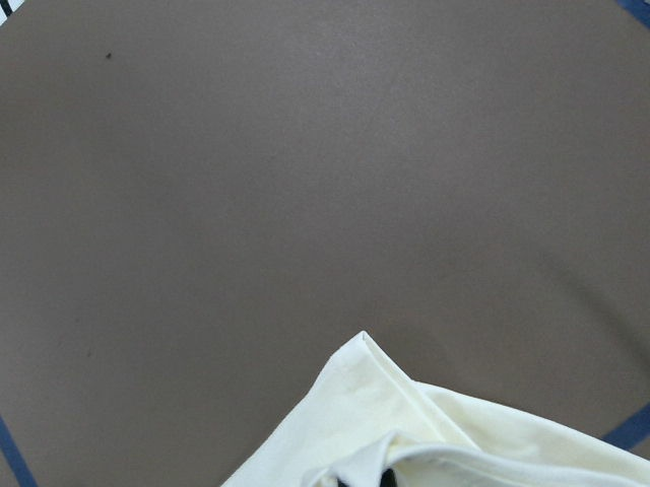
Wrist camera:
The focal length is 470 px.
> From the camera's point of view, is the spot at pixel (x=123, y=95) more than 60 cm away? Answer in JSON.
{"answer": false}
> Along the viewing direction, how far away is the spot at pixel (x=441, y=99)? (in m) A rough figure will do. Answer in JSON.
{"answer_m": 0.23}
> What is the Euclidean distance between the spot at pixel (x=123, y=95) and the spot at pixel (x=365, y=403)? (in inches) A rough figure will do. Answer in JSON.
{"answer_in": 9}
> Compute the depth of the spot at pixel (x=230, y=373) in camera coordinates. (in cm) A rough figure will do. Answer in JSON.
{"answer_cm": 24}
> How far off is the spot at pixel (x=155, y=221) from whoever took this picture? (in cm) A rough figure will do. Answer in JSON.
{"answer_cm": 26}
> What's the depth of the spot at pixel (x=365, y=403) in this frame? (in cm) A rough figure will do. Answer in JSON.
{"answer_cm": 22}
